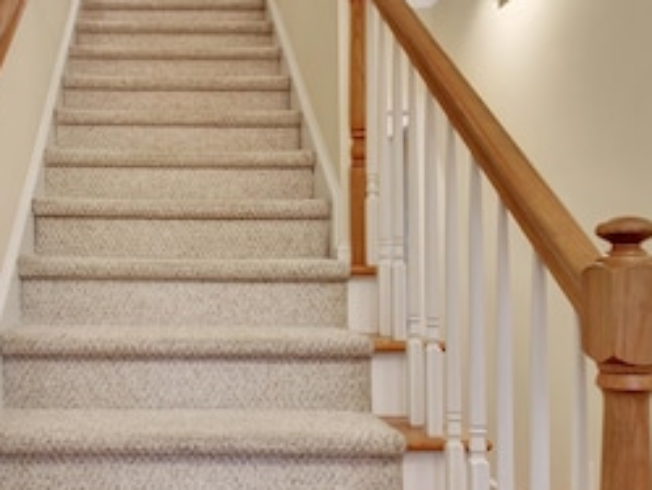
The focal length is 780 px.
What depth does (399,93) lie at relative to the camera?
1.95 meters

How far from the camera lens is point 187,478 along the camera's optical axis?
5.13 feet

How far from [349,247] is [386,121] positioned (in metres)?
0.37

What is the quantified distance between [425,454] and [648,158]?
150 centimetres

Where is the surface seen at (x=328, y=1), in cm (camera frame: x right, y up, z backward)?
(-1, 74, -249)

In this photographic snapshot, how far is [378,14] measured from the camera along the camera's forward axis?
2033mm

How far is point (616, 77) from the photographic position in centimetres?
291

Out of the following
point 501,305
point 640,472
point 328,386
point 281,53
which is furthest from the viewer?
point 281,53

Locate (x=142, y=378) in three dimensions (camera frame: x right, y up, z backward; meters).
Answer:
(-0.44, -0.32, -1.79)

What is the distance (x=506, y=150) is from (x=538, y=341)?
0.31 metres

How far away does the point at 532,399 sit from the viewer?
1.31 m

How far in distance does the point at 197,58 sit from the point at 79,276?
1512mm

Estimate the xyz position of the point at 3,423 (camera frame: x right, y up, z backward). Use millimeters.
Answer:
(-682, -379, -1533)

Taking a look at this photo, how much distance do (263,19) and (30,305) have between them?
2111 mm

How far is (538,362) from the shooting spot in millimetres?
1318

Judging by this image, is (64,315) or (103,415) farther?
(64,315)

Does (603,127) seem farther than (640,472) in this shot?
Yes

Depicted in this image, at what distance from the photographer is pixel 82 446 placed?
1510mm

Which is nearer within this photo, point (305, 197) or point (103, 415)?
point (103, 415)

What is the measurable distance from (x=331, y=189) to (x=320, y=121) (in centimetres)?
31

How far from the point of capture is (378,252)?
2.12 metres

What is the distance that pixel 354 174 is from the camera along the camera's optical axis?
2.21m

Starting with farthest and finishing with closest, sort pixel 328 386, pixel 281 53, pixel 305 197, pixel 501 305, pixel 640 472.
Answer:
pixel 281 53
pixel 305 197
pixel 328 386
pixel 501 305
pixel 640 472
